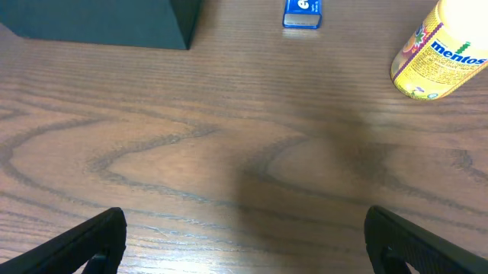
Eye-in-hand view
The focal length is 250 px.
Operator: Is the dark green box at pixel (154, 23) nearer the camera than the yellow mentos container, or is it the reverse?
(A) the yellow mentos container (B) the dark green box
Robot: (A)
